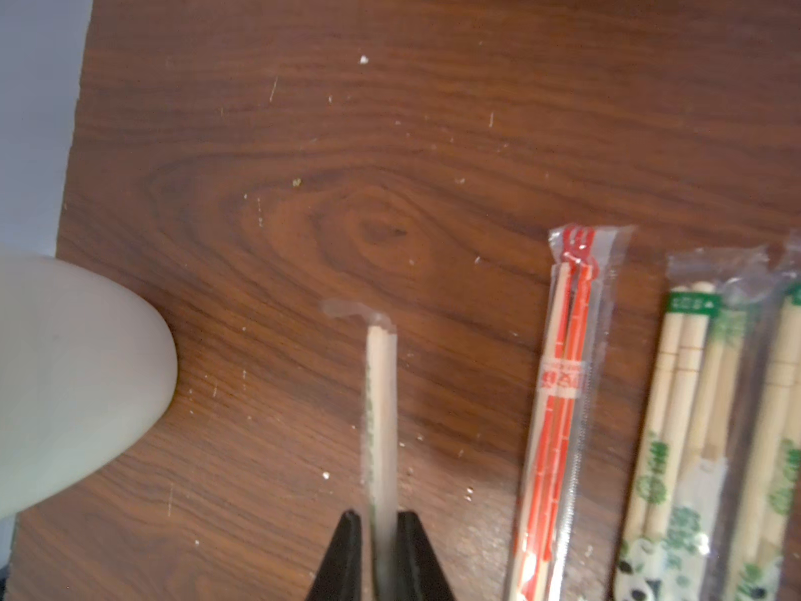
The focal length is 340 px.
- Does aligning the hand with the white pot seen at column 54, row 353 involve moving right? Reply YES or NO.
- NO
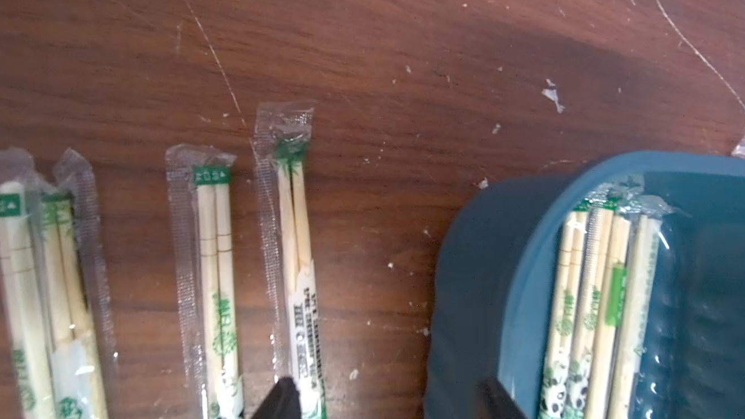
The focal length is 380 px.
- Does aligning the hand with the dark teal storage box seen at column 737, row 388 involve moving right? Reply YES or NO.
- YES
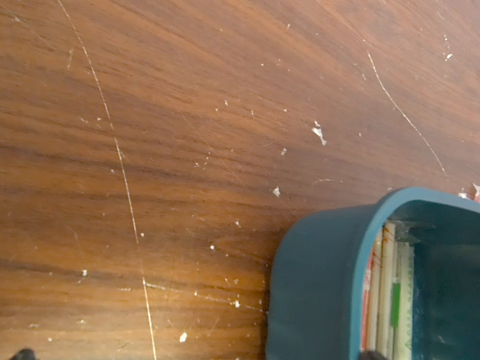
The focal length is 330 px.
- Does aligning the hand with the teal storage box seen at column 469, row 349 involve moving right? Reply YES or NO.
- YES
